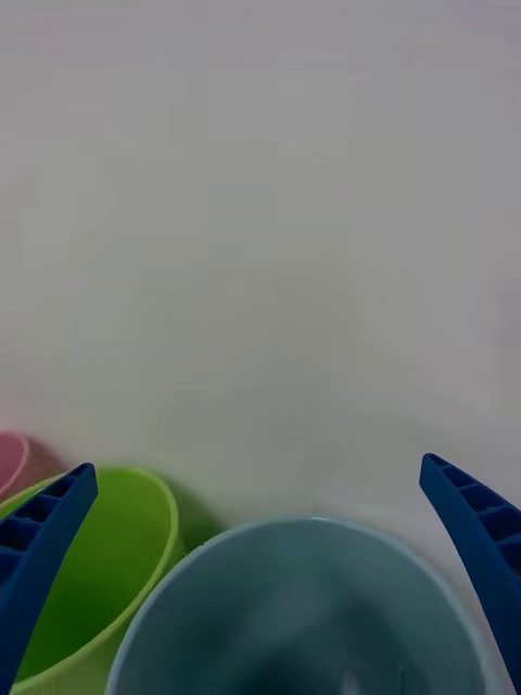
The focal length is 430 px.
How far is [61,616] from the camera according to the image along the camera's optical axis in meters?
0.339

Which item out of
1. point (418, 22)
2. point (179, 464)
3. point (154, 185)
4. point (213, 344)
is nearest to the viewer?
point (418, 22)

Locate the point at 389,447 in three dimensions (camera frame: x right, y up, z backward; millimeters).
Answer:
(70, -51, -223)

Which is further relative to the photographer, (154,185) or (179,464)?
(179,464)

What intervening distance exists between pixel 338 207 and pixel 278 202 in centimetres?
2.8

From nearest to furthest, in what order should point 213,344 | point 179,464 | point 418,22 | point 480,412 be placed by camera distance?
point 418,22
point 480,412
point 213,344
point 179,464

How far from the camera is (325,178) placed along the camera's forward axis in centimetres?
18.0

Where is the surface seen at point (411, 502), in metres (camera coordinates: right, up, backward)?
(0.085, -0.083, -0.232)

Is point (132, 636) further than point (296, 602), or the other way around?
point (296, 602)

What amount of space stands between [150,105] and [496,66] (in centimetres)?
14.7

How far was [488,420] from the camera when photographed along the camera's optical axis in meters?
0.192

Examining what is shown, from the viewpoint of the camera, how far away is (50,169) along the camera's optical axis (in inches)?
9.82

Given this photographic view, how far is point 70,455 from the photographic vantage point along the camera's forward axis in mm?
396

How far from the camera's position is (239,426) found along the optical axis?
0.269 meters

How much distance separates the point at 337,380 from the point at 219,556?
12.9 cm

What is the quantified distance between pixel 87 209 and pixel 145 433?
16.3 centimetres

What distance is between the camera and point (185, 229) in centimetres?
22.3

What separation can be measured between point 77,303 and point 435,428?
0.775 feet

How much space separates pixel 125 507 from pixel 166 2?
1.063ft

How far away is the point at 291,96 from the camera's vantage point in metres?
0.172

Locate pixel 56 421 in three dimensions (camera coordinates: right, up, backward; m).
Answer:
(-0.178, -0.064, -0.379)

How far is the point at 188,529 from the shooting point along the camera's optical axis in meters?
0.352

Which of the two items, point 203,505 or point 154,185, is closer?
point 154,185
